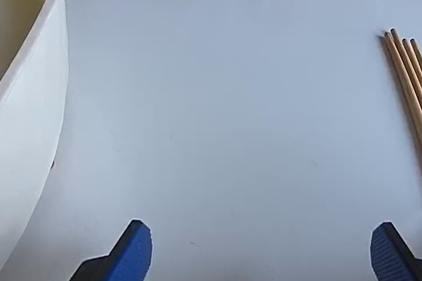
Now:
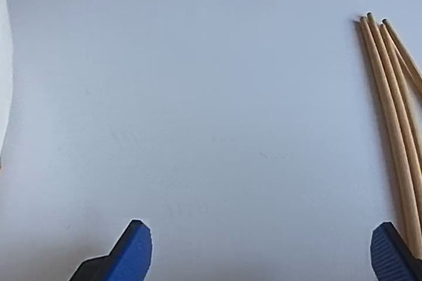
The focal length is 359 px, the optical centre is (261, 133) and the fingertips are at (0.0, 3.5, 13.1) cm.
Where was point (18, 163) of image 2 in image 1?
[68, 161]
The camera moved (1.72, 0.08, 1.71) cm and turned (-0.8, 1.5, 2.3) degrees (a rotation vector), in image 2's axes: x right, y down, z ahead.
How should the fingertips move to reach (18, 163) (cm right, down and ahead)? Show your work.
In image 1: (68, 161)
Lens distortion: too large to triangulate
Depth by eye ≈ 14.8 cm
Right of the camera ≈ -12.1 cm
Down from the camera ≈ 1.5 cm
Offset = (right, down, depth) − fingertips = (-12.1, 1.5, 14.8) − (0.0, 3.5, 13.1) = (-12.1, -2.0, 1.7) cm
Would closing now pinch that exact spot? no
